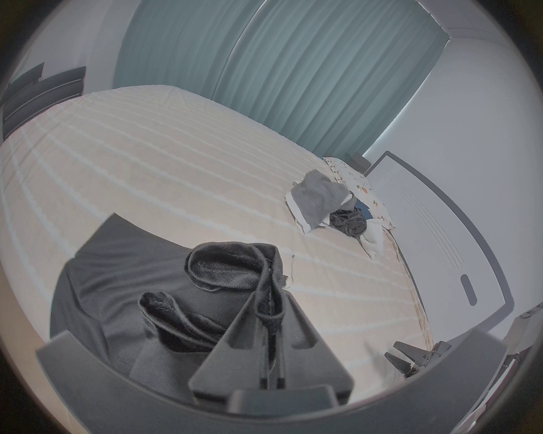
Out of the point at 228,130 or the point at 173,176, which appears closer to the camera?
the point at 173,176

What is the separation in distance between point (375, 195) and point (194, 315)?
1066 mm

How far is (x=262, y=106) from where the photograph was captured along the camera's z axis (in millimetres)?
1222

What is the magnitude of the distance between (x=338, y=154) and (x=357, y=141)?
265 mm

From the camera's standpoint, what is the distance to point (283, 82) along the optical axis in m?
1.049

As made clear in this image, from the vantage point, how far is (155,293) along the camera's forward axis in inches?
4.90

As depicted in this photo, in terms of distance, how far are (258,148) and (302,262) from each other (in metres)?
0.537

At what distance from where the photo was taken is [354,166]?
1.370 metres

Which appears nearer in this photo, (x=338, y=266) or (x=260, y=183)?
(x=338, y=266)

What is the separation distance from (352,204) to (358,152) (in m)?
1.377

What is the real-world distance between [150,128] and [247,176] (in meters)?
0.369

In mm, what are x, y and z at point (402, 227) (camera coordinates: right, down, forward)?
(843, 68, 747)

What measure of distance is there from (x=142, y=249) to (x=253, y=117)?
1.558 metres

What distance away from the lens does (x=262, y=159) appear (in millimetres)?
559

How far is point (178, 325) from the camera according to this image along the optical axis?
0.116m

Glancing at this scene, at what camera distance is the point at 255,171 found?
1.525ft

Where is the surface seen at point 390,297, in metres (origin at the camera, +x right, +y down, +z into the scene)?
(0.424, 0.284, 0.391)

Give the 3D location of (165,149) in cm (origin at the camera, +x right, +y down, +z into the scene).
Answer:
(-28.6, -18.5, 32.1)

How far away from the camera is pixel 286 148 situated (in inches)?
34.11

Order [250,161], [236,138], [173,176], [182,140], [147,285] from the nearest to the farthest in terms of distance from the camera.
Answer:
[147,285] < [173,176] < [182,140] < [250,161] < [236,138]

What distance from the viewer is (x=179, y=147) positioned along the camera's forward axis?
0.353m

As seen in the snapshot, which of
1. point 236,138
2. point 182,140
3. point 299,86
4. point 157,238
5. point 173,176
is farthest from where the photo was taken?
point 299,86

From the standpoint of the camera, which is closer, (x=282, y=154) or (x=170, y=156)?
(x=170, y=156)
